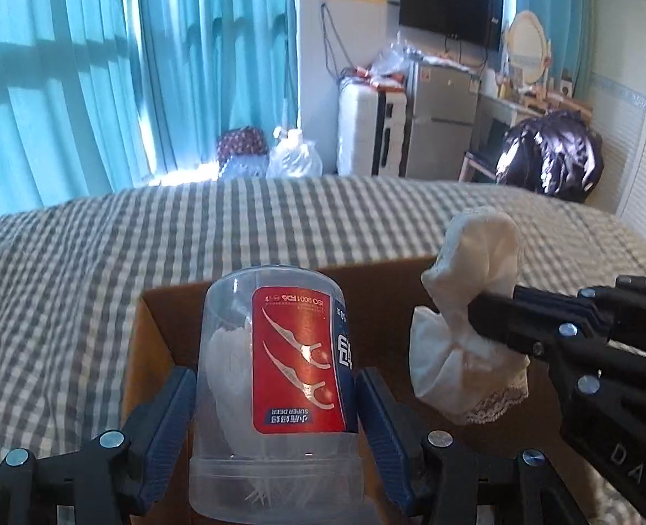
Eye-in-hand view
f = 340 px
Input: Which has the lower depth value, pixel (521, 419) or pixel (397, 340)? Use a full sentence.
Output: Checking pixel (521, 419) against pixel (397, 340), the one with less depth is pixel (521, 419).
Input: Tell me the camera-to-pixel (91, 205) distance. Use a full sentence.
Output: In camera coordinates, pixel (91, 205) has a depth of 40.3 centimeters.
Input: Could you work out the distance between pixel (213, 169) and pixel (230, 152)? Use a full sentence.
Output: A string stretched from pixel (213, 169) to pixel (230, 152) would measure 21.7 centimeters.
